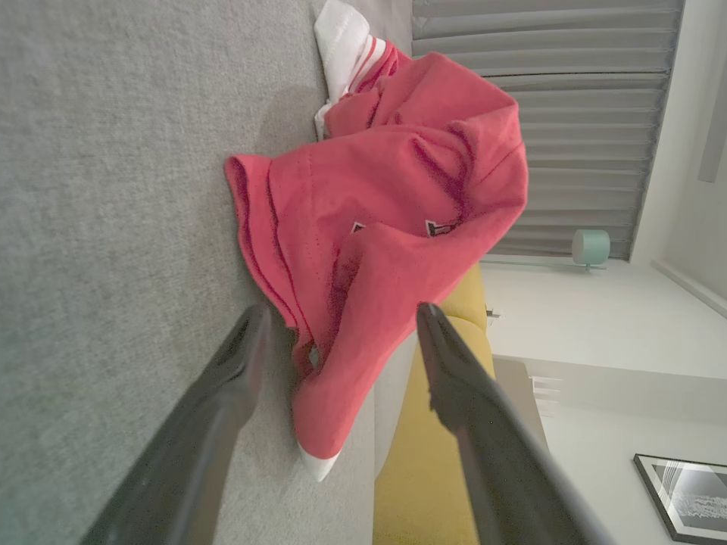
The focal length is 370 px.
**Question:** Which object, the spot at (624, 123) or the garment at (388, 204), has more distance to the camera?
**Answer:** The spot at (624, 123)

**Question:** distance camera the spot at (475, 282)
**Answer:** Roughly 2.142 metres

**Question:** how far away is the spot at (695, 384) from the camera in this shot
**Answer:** Roughly 1.808 metres

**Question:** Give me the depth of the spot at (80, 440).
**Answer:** Roughly 0.091 metres

